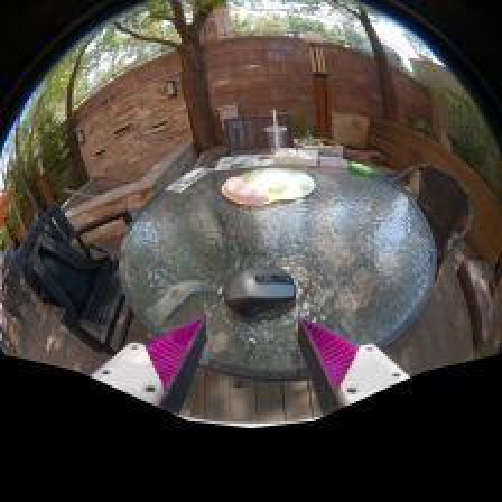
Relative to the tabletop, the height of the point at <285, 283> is 1.9 centimeters.
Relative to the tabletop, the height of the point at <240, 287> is 2.9 centimeters.
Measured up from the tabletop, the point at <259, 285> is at 2.8 centimeters.
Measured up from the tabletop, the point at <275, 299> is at 1.7 centimeters.
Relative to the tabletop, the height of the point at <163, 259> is 0.0 centimeters.
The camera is 22.3 centimeters above the tabletop.
